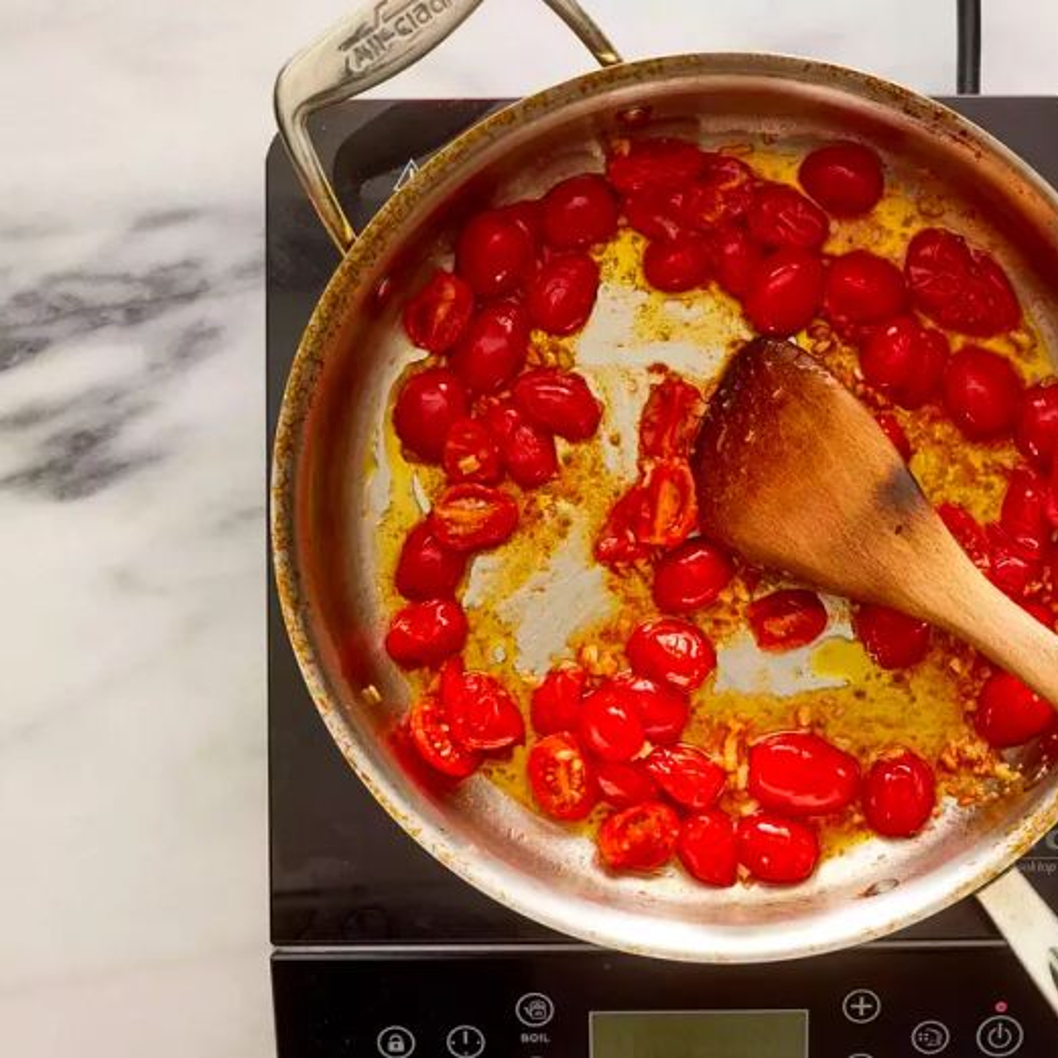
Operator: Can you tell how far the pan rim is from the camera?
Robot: Around 774 mm
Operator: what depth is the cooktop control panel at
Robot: Around 788 mm
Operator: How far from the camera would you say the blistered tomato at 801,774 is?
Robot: Around 795 mm
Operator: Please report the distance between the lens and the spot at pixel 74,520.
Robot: Around 825 mm
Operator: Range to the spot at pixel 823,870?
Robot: Around 809 mm
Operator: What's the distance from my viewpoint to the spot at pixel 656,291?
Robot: Around 800 mm
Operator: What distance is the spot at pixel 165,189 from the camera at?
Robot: Around 816 mm
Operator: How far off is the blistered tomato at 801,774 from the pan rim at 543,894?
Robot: Around 95 mm
